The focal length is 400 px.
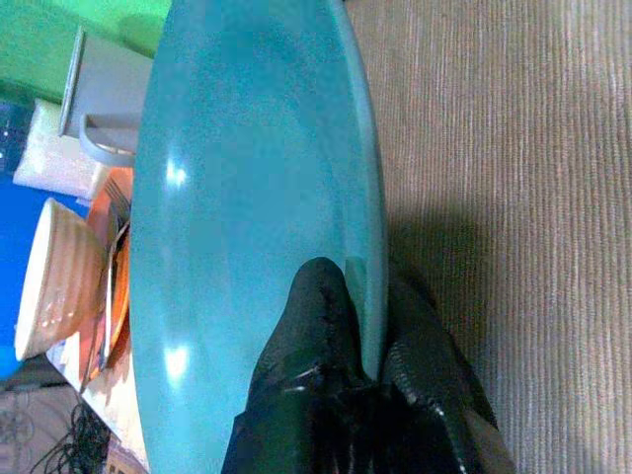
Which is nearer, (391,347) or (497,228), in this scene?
(391,347)

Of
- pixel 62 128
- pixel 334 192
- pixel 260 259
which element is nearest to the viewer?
pixel 334 192

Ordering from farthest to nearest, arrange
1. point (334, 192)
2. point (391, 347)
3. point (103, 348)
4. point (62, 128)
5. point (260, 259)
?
point (103, 348)
point (62, 128)
point (260, 259)
point (334, 192)
point (391, 347)

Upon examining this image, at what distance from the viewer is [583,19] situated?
12.7 centimetres

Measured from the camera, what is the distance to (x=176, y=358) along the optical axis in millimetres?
202

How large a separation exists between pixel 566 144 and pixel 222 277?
0.140 metres

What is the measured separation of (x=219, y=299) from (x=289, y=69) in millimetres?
107

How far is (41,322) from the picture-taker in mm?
356

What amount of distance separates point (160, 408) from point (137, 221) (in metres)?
0.098

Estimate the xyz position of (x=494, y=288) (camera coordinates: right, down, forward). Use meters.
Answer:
(0.060, 0.019, 0.133)

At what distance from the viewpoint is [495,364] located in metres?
0.128

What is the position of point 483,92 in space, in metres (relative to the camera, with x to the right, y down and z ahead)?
(0.063, -0.052, 0.149)

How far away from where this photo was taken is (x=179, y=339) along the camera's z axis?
8.07 inches

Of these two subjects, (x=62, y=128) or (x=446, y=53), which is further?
(x=62, y=128)

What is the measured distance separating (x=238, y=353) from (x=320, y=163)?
0.090 meters

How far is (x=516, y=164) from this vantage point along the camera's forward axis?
13.5 cm

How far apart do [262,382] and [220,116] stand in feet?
0.427

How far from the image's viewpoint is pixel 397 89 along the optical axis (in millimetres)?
178

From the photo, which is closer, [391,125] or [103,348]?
[391,125]

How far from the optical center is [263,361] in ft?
0.224

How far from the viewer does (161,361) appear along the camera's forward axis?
20.5 centimetres

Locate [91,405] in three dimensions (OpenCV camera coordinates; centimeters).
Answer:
(-24.9, 19.2, 43.8)

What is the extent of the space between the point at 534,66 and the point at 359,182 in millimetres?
110
